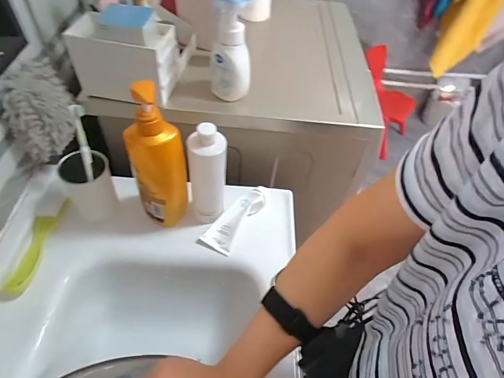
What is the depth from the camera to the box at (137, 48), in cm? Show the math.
Edges: (65, 44), (196, 44)
Physical size across the view ≈ 23.9 cm
Apparent size = 196 - 65 = 131 px
Focal length ≈ 330 px
Depth = focal length * physical size / apparent size = 330 * 23.9 / 131 = 60.2 cm
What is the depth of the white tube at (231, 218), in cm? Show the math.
Edges: (257, 187), (212, 250)
Physical size across the view ≈ 14.6 cm
Apparent size = sqrt((257 - 212)^2 + (250 - 187)^2) = 77 px
Depth = focal length * physical size / apparent size = 330 * 14.6 / 77 = 62.6 cm
